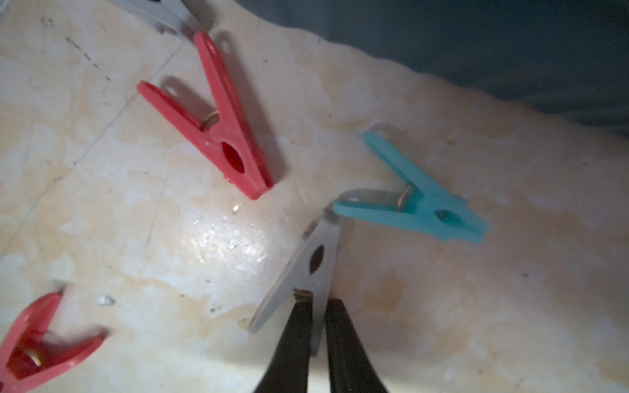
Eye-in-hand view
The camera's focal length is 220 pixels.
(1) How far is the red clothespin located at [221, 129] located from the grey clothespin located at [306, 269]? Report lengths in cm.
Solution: 6 centimetres.
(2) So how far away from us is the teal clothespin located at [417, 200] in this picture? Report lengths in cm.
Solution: 8 centimetres.
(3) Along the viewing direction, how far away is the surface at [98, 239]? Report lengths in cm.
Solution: 10 centimetres.
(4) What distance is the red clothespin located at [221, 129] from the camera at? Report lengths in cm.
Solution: 8 centimetres.
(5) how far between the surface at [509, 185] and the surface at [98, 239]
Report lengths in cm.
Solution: 17 centimetres.
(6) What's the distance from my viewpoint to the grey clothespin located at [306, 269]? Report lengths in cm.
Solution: 9 centimetres.
